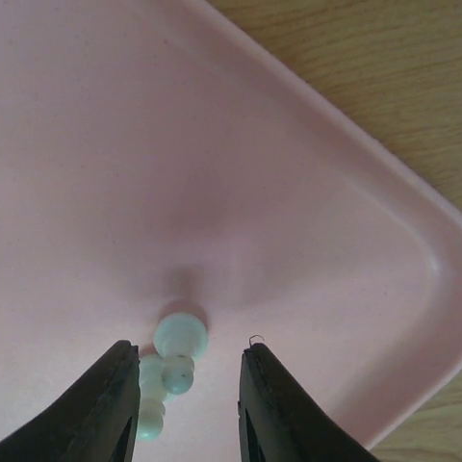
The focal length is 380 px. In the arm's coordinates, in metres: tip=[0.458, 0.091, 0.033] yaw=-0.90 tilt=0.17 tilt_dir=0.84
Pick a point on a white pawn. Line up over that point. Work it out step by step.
White pawn: pixel (181, 336)
Spot straight below the gripper: (193, 354)
Error right in the picture ≈ -0.004 m
Error up in the picture ≈ 0.002 m
Picture right, in the arm's axes = (cos(yaw), sin(yaw)) = (cos(-0.90), sin(-0.90)) = (0.622, -0.783)
Picture up, in the arm's axes = (-sin(yaw), cos(yaw)) = (0.783, 0.622)
Move = error right × picture right + error up × picture up = -0.004 × (0.622, -0.783) + 0.002 × (0.783, 0.622) = (-0.001, 0.004) m
New position = tip + move = (0.458, 0.091) + (-0.001, 0.004) = (0.457, 0.095) m
Distance to move = √((-0.001)² + 0.004²) = 0.004 m
Lined up before moving (within 0.02 m)? 0.004 < 0.02, so yes
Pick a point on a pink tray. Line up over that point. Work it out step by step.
Pink tray: pixel (97, 161)
Spot straight below the gripper: (193, 354)
Error right in the picture ≈ -0.026 m
Error up in the picture ≈ 0.049 m
Picture right, in the arm's axes = (cos(yaw), sin(yaw)) = (cos(-0.90), sin(-0.90)) = (0.622, -0.783)
Picture up, in the arm's axes = (-sin(yaw), cos(yaw)) = (0.783, 0.622)
Move = error right × picture right + error up × picture up = -0.026 × (0.622, -0.783) + 0.049 × (0.783, 0.622) = (0.022, 0.051) m
New position = tip + move = (0.458, 0.091) + (0.022, 0.051) = (0.480, 0.142) m
Distance to move = √(0.022² + 0.051²) = 0.056 m
Lined up before moving (within 0.02 m)? 0.056 ≥ 0.02, so no
